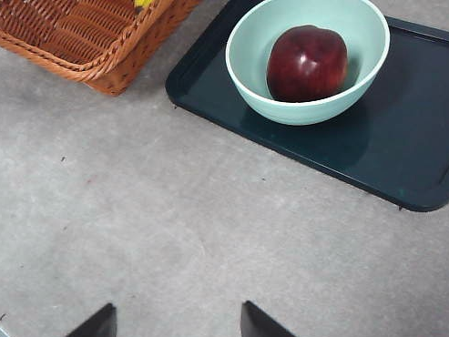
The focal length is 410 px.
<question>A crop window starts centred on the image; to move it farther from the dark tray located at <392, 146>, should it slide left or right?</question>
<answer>left</answer>
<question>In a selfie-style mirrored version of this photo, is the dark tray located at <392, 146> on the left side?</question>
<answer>yes</answer>
